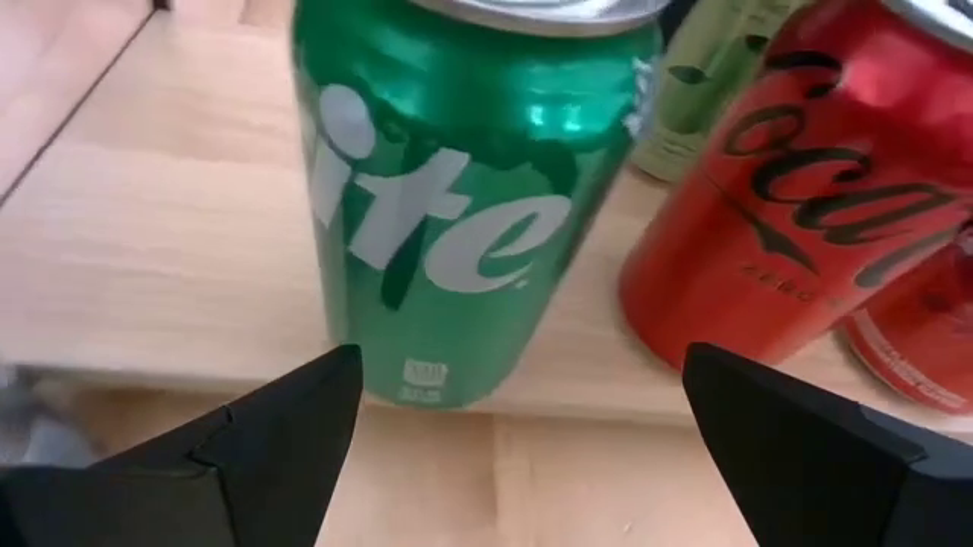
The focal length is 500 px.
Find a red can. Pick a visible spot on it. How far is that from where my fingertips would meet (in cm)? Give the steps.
Where the fingertips would meet: pixel (530, 361), depth ≈ 10.9 cm
Red can: pixel (791, 198), depth ≈ 11.6 cm
Forward = object depth - fingertip depth = 11.6 - 10.9 = 0.7 cm
Right of the fingertips ≈ 6.3 cm
Down from the fingertips ≈ -3.7 cm
Straight-line distance = √(forward² + right² + down²) = √(0.7² + 6.3² + (-3.7)²) = 7.3 cm
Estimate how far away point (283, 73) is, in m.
0.237
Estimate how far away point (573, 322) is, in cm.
18.7
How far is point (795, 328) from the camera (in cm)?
14.3
